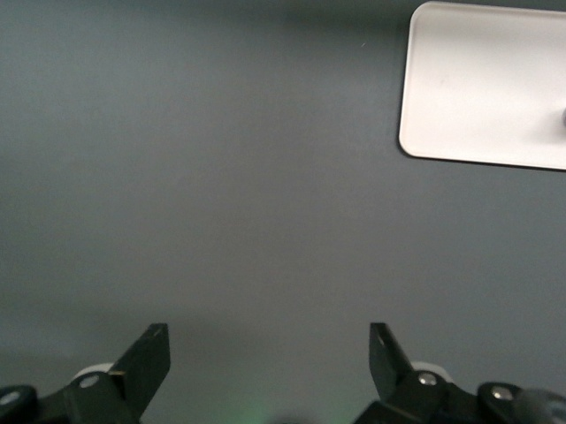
Which is nearer in depth, the spot at (80, 382) or the spot at (408, 233)?
spot at (80, 382)
How far is the spot at (212, 355) from where the picture was taken (cm)? Digits only.
62.9
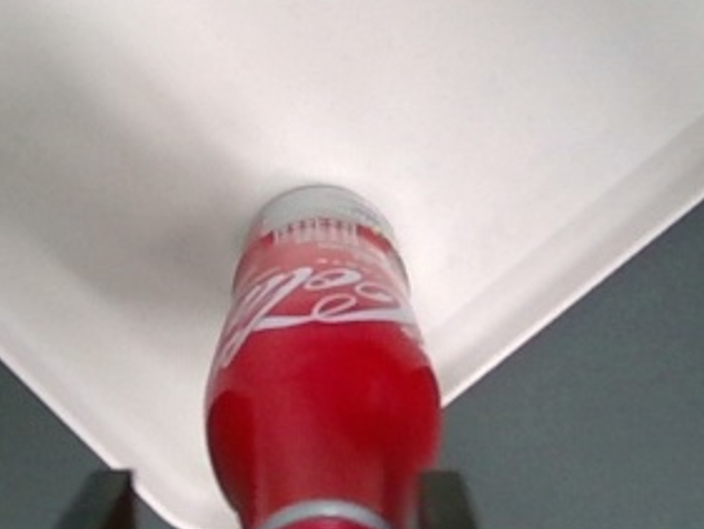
Which is nearer in depth, the spot at (482, 382) or the spot at (156, 201)?
spot at (156, 201)
How far is the spot at (612, 83) from where the picture was taken (cm)? Digits only.
30.5
